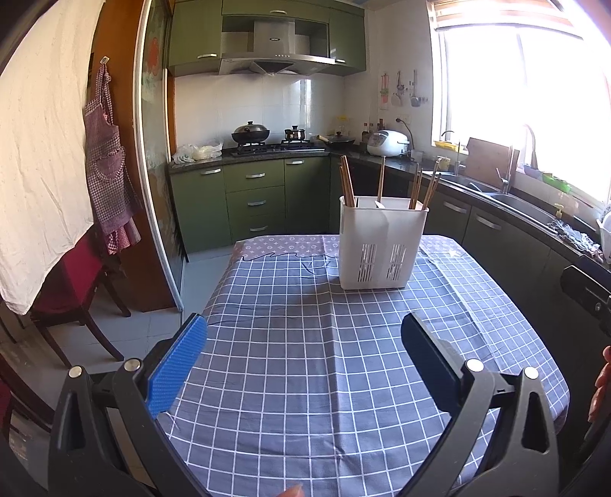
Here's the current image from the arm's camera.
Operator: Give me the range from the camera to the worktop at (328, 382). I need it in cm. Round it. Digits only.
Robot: 26
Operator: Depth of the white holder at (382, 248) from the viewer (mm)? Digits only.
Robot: 373
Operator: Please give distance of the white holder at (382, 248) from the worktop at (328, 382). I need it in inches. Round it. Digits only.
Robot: 9
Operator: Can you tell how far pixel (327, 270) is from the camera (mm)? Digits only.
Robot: 477
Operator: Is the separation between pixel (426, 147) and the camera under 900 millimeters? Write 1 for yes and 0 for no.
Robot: 0
